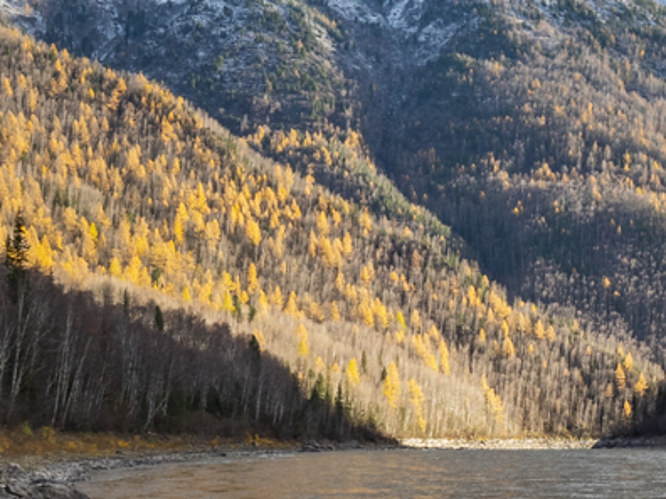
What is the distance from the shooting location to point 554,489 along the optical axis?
6396 centimetres

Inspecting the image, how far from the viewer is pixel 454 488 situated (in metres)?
66.3

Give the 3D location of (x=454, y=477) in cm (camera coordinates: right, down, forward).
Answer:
(974, 1789, 7766)

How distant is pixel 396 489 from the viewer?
6530cm

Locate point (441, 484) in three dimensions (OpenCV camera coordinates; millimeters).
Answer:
(7812, 16540, 69867)

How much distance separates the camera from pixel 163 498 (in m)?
57.5

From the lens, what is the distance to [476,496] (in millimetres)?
59269

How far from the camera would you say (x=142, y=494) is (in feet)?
194

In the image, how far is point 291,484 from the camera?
6850 cm

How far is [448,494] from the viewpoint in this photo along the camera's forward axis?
60552mm

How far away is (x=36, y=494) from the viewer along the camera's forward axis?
127 feet
